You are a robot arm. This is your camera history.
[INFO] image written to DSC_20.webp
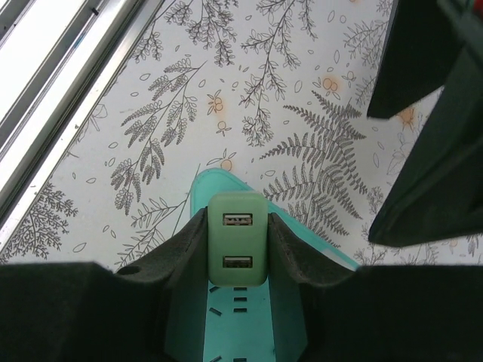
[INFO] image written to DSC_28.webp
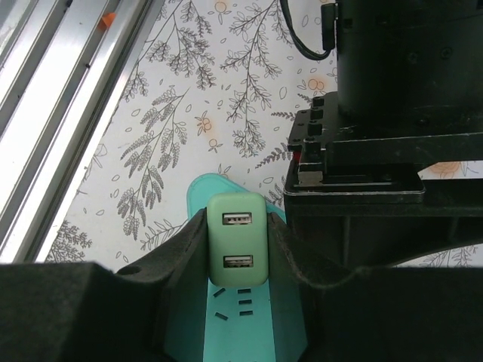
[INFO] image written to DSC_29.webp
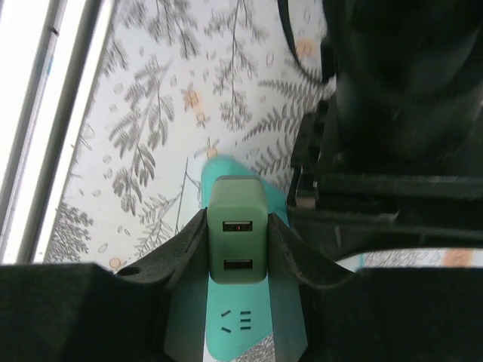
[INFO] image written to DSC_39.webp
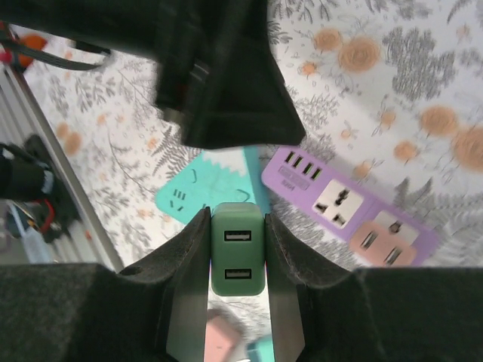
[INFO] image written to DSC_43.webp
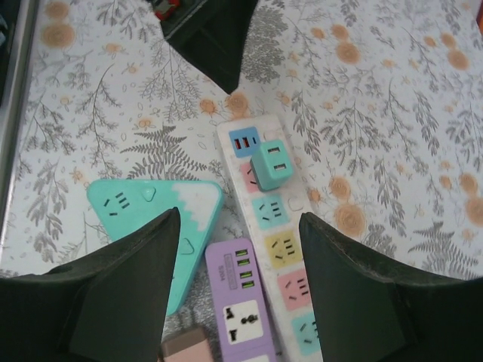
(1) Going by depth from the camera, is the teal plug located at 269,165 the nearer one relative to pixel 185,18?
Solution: Nope
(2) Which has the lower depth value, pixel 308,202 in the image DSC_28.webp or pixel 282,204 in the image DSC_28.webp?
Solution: Pixel 308,202 in the image DSC_28.webp
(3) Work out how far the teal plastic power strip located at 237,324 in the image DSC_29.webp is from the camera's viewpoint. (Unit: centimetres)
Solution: About 21.5 cm
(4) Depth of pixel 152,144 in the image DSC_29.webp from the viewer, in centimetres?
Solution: About 21.0 cm
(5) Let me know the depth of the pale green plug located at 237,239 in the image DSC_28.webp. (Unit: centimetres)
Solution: About 12.5 cm
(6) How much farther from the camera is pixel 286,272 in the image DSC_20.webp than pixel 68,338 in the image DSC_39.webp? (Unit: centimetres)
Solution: 4.3 cm
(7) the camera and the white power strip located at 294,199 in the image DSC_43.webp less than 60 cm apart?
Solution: Yep
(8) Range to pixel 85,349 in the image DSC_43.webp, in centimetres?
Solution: About 6.7 cm
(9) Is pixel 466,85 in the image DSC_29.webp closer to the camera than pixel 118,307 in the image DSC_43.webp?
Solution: Nope
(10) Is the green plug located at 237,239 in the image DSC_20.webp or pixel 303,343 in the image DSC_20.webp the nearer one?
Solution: Pixel 303,343 in the image DSC_20.webp
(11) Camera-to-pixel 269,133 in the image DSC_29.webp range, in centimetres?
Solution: About 23.3 cm
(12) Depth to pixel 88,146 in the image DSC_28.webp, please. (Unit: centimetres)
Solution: About 20.2 cm
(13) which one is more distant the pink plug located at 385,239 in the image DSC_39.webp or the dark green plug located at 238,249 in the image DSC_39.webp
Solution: The pink plug
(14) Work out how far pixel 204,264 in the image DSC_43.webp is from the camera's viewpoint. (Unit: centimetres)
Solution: About 31.9 cm
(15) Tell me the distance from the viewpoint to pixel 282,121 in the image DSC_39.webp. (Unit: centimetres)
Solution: About 18.5 cm
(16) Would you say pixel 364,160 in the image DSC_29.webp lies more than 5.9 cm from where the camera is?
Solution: Yep
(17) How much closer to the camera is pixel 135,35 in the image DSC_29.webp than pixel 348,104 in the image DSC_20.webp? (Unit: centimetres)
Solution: 4.6 cm
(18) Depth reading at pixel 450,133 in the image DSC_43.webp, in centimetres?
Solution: About 44.1 cm
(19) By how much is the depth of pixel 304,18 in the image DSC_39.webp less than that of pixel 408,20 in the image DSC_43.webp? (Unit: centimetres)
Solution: 15.3 cm
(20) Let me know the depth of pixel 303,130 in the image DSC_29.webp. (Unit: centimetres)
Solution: About 16.4 cm
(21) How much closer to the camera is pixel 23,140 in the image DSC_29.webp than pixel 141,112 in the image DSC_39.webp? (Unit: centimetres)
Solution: 24.0 cm
